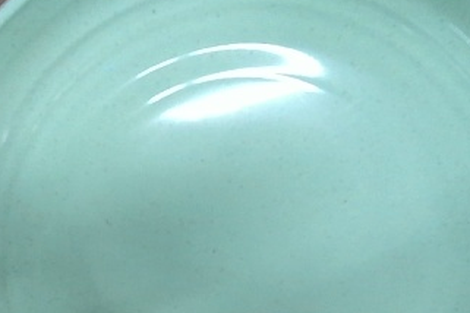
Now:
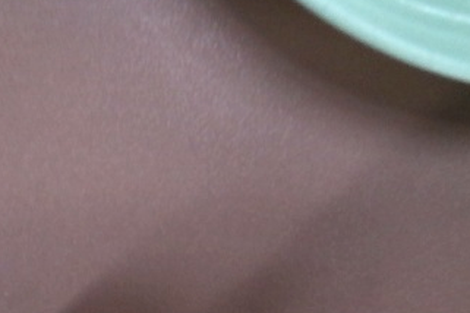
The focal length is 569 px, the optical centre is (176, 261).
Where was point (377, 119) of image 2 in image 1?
out of view
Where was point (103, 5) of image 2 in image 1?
out of view
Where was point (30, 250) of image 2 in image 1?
out of view
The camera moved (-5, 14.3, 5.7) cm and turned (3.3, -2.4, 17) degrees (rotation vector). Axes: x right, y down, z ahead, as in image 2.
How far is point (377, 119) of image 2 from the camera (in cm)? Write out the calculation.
Same point in image 1: out of view, so can't triangulate
Estimated depth ≈ 14.0 cm
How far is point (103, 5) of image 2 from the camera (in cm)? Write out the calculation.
Same point in image 1: out of view, so can't triangulate
Estimated depth ≈ 13.6 cm
